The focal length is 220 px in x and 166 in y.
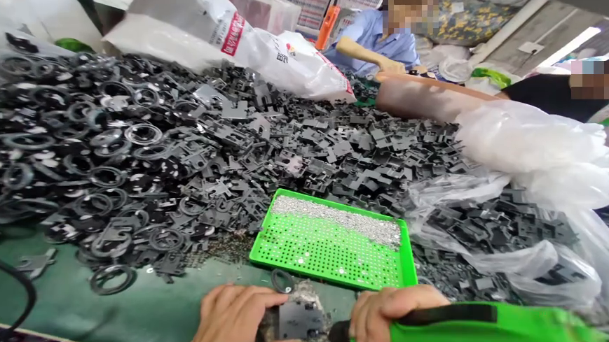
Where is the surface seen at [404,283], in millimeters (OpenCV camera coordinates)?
(151, 224, 377)

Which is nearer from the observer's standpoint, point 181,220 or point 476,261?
point 181,220

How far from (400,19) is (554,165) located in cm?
93.7

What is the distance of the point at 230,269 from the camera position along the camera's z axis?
332 millimetres

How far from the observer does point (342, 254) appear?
0.380 meters

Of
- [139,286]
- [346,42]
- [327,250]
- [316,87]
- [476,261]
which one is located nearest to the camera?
[139,286]

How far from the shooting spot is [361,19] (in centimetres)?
85.3

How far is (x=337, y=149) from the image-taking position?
0.420 meters

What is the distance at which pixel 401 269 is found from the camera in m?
0.392

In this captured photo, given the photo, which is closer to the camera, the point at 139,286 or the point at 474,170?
the point at 139,286

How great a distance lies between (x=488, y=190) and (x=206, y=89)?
57.9 cm

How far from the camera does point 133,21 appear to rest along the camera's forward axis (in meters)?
0.386

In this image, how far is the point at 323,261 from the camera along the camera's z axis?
364 millimetres

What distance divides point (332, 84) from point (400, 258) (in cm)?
59.1

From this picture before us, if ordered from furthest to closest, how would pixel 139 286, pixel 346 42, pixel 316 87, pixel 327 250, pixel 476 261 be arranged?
pixel 346 42
pixel 316 87
pixel 476 261
pixel 327 250
pixel 139 286

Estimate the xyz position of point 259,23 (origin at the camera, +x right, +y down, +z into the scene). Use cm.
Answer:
(-36.5, -157.7, 159.3)

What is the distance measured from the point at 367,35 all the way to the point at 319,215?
1.099 metres

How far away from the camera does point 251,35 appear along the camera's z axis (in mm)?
471

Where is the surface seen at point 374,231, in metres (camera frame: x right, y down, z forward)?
(0.124, 0.139, 0.420)

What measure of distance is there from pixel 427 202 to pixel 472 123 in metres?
0.253

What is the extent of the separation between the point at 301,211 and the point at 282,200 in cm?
4.2

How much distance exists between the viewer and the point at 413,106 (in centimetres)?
57.9

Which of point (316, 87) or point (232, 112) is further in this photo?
point (316, 87)
